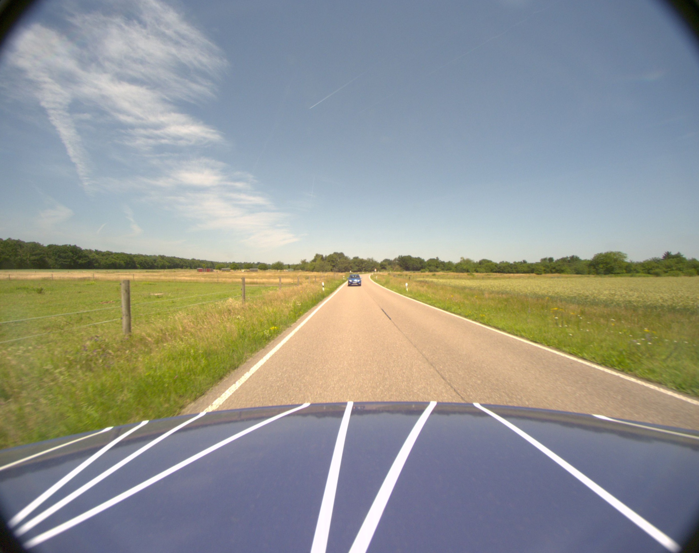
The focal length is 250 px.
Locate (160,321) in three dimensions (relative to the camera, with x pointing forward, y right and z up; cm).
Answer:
(830, -643, -142)

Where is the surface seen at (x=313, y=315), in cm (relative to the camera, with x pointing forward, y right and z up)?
(1029, -158, -150)

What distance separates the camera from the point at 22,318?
8725mm

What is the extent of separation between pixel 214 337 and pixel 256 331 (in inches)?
43.0

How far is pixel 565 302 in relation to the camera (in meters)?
12.6

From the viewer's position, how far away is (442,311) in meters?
11.7

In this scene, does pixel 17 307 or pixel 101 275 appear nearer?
pixel 17 307

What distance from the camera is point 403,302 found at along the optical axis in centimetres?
1537

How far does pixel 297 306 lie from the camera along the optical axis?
33.3ft

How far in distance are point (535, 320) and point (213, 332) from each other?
1048 centimetres

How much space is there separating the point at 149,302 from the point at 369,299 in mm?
12648

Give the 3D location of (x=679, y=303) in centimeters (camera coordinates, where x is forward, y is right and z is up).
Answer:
(879, 1177, -86)

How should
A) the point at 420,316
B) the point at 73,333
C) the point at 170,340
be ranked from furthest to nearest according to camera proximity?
the point at 420,316 > the point at 73,333 > the point at 170,340

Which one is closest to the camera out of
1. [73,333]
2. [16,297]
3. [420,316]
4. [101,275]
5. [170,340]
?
[170,340]

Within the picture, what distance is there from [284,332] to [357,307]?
5643 mm

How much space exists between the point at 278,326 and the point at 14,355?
528 centimetres

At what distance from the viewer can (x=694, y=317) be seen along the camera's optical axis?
7.81 meters

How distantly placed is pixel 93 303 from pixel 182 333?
10623mm

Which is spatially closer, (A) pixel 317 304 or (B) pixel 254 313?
(B) pixel 254 313

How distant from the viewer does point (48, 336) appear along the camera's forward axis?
20.8ft

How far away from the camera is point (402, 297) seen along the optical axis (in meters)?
18.7

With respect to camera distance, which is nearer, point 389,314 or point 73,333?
point 73,333

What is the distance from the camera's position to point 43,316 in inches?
358
